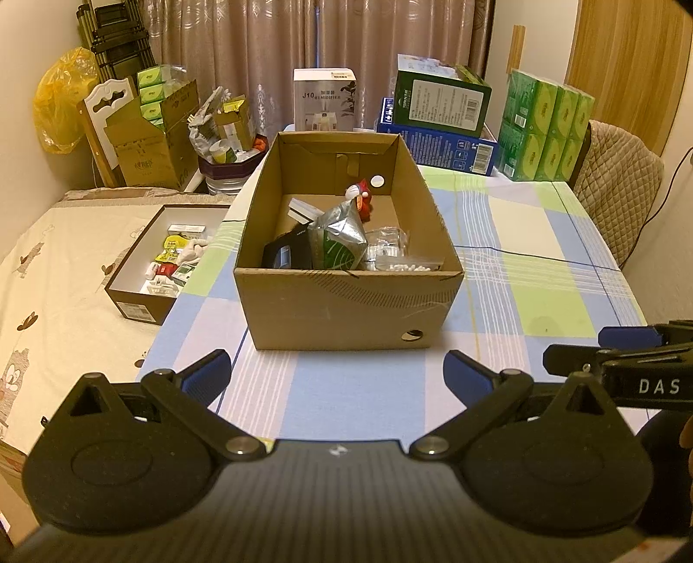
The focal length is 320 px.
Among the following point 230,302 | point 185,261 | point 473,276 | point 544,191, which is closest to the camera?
point 230,302

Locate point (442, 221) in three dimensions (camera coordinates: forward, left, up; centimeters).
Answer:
(33.8, -11.4, 5.7)

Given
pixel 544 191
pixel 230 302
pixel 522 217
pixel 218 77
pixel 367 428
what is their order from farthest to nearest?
pixel 218 77, pixel 544 191, pixel 522 217, pixel 230 302, pixel 367 428

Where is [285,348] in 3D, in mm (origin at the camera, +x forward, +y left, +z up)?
(361, 61, -86)

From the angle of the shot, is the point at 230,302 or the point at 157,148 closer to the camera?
the point at 230,302

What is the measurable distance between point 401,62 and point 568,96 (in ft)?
1.351

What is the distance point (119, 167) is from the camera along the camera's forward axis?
1126mm

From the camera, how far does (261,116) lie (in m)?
1.625

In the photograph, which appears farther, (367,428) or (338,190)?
(338,190)

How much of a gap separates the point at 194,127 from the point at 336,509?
129.9 centimetres

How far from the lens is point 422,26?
117.7cm

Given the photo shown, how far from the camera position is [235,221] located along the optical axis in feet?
1.768

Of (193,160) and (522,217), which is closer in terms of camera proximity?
(522,217)

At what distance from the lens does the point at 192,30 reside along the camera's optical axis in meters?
1.264

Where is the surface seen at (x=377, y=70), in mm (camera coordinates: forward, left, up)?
(1403, -199, 1032)

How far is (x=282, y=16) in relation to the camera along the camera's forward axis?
1234mm

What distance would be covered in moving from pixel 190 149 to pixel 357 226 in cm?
114.4

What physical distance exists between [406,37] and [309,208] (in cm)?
138.1

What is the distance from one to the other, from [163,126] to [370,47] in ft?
3.423

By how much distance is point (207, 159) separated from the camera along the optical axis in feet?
3.761

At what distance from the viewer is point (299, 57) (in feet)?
4.521

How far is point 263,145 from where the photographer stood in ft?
4.132

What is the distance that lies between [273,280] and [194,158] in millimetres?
1255
